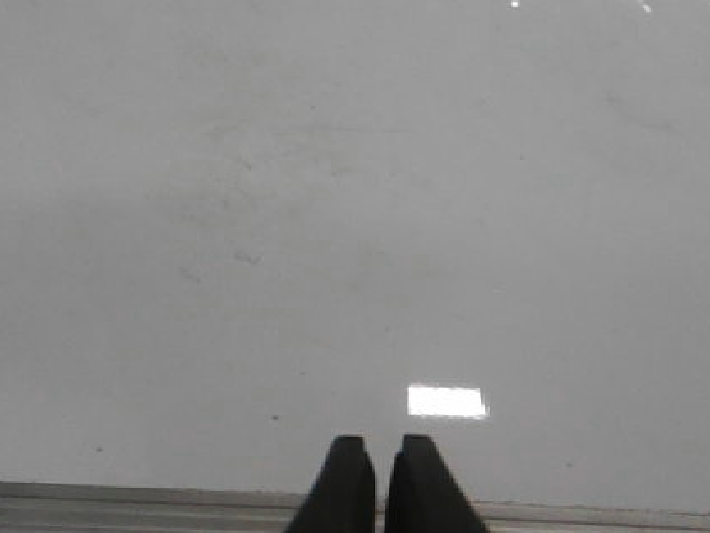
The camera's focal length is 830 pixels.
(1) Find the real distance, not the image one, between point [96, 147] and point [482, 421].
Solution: 99 mm
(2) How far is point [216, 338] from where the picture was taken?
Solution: 174 mm
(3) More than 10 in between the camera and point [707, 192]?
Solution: no
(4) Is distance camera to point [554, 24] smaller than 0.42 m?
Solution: yes
